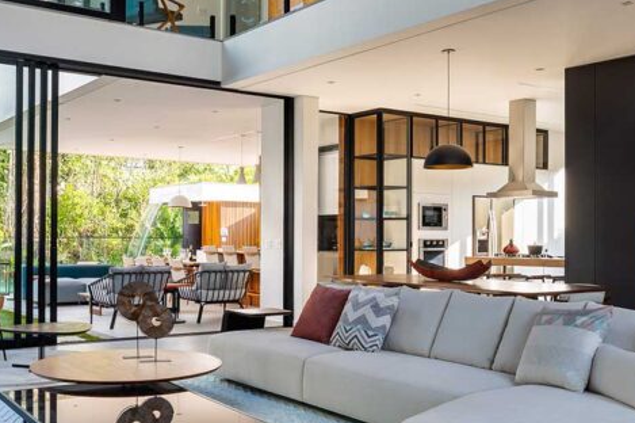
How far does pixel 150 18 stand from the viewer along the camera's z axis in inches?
324

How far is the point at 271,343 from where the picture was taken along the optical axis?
5.07 m

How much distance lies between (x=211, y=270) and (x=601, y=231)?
4.67 m

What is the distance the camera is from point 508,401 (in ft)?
10.4

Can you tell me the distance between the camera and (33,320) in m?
7.13

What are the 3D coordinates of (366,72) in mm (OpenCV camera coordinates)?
(509, -1446, 7765)

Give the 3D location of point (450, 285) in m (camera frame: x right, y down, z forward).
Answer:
(1.09, 0.61, 6.04)

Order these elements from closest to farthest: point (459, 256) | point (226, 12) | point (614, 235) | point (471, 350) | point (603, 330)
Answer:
point (603, 330), point (471, 350), point (614, 235), point (226, 12), point (459, 256)

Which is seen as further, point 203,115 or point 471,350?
point 203,115

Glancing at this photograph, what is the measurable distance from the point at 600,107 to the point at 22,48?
5653 millimetres

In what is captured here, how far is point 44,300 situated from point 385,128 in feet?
16.8

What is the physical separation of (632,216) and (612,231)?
0.84 feet

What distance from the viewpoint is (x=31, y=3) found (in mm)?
7302

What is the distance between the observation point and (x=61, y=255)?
15651 millimetres

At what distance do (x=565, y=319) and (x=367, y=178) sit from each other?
655 centimetres

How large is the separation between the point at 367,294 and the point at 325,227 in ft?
16.9

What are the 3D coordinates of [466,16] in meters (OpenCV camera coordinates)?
(1.15, -1.50, 5.76)

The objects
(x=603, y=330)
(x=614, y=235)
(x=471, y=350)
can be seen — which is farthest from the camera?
(x=614, y=235)

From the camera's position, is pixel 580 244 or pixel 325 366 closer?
pixel 325 366

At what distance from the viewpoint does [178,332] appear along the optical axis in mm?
8646

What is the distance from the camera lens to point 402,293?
4970mm

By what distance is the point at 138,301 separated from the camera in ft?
15.3

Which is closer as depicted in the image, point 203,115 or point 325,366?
point 325,366
